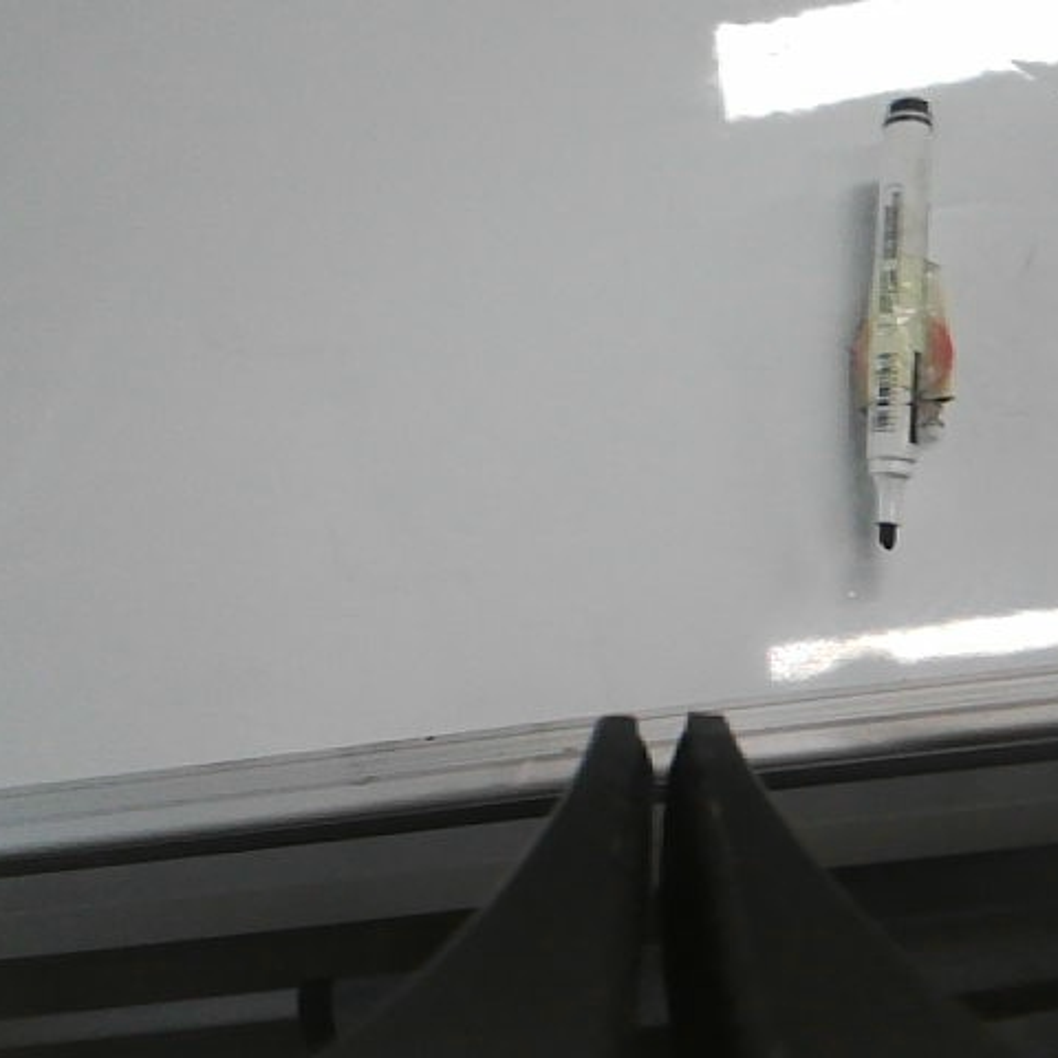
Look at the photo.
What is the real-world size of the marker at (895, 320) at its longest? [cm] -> 13.6 cm.
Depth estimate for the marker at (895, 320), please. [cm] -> 31.8 cm.
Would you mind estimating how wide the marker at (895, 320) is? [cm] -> 1.7 cm.
